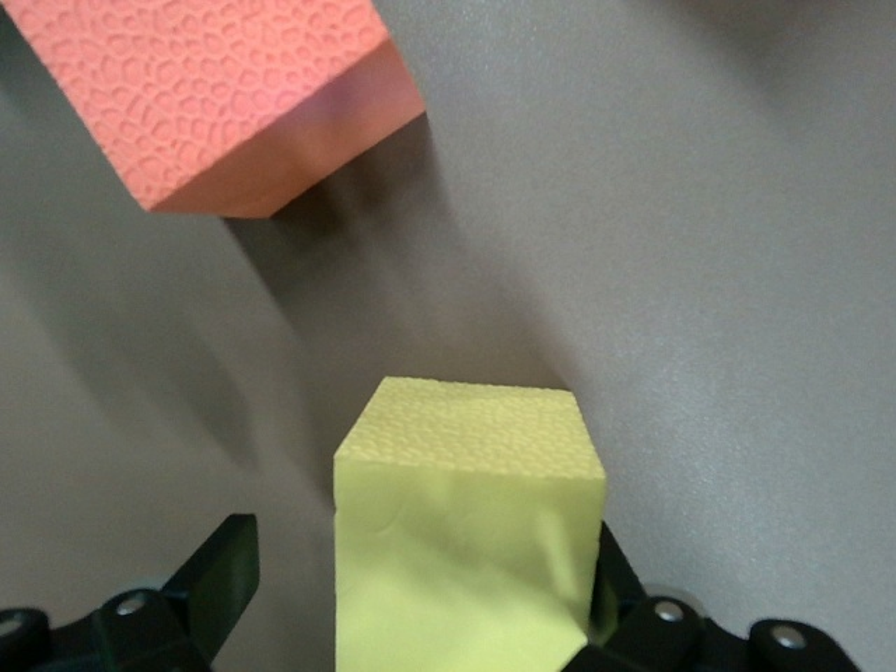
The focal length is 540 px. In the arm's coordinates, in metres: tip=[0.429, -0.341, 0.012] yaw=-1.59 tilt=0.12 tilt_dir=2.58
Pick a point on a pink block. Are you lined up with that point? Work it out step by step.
Pink block: at (221, 105)
Going straight down, the gripper lands at: (418, 547)
Error right in the image ≈ -0.027 m
Error up in the image ≈ 0.116 m
Image right, in the arm's axes = (cos(yaw), sin(yaw)) = (cos(-1.59), sin(-1.59)) = (-0.019, -1.000)
Image up, in the arm's axes = (-sin(yaw), cos(yaw)) = (1.000, -0.019)
Move = error right × image right + error up × image up = -0.027 × (-0.019, -1.000) + 0.116 × (1.000, -0.019) = (0.117, 0.025) m
New position = tip + move = (0.429, -0.341) + (0.117, 0.025) = (0.546, -0.316) m
Distance to move = √(0.117² + 0.025²) = 0.120 m
Lined up (within 0.02 m)? 0.120 ≥ 0.02, so no
